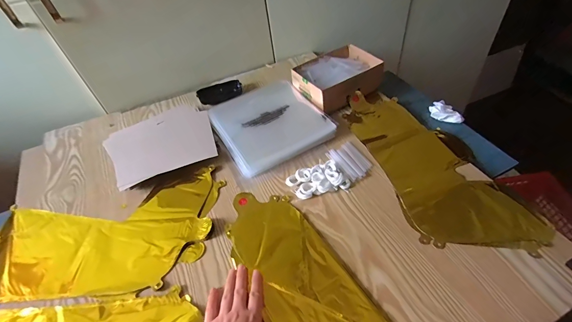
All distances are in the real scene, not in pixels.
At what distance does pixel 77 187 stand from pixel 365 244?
0.577 meters

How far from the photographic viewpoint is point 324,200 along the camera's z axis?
21.06 inches

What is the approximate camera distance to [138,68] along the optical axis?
2.467 ft

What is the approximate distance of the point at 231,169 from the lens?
614 mm

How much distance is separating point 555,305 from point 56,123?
1232mm

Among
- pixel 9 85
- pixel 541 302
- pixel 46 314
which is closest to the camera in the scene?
pixel 541 302

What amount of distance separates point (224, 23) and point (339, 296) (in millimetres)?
699

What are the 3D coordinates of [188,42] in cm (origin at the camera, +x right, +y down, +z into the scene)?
(-24.6, -30.1, 78.0)

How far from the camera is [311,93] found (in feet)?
2.250

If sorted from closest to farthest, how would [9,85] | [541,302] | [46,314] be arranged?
[541,302] < [46,314] < [9,85]

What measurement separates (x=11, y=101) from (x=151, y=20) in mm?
503

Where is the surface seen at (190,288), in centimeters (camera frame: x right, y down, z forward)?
(-14.4, 19.3, 45.6)

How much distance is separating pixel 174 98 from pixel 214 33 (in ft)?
0.654

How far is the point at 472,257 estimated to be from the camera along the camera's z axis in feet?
1.433

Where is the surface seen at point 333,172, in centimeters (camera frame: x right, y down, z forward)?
(9.0, 2.2, 55.8)

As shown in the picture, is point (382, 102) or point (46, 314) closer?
point (46, 314)

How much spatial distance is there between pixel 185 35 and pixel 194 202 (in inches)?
17.60

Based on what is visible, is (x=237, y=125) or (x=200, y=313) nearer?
(x=200, y=313)

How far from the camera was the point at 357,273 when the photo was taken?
44.1 centimetres

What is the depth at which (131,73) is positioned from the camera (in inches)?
29.51

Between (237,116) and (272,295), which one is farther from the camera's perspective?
(237,116)

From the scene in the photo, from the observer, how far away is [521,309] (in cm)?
38.2

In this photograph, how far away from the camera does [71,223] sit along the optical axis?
1.859 feet
